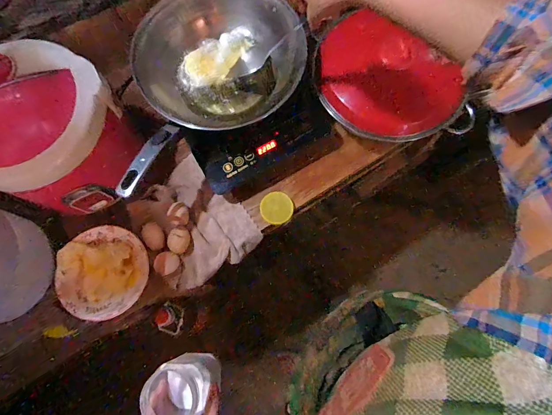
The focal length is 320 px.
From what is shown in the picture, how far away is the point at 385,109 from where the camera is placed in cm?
63.8

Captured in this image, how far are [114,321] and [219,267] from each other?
8.54 inches

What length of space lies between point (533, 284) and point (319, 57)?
54.3 centimetres

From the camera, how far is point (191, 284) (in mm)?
656

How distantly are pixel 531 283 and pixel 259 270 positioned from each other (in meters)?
0.510

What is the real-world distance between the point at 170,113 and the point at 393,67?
0.427 meters

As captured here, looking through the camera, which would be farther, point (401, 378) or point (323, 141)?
point (323, 141)

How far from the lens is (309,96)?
66.1 centimetres

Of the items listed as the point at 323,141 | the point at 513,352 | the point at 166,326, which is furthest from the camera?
the point at 323,141

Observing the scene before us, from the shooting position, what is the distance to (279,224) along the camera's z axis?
0.693m

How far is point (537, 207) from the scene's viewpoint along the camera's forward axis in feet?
0.771

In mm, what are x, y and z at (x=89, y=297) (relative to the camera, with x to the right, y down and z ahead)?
(-368, 178, 642)

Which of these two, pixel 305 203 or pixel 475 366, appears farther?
pixel 305 203

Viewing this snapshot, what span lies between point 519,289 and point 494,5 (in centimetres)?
23.4

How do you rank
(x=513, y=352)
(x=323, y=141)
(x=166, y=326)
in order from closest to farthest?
(x=513, y=352) → (x=166, y=326) → (x=323, y=141)

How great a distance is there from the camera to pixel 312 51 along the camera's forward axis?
2.073 feet

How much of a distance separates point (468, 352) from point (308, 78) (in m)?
0.561

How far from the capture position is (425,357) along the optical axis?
0.245 m

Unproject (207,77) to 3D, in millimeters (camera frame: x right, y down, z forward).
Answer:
(-144, -275, 688)

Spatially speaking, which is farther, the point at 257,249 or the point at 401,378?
the point at 257,249

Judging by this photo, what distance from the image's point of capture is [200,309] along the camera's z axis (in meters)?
0.648

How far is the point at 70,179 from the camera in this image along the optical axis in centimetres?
59.1

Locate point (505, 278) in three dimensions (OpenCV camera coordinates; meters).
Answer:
(0.176, 0.054, 0.249)
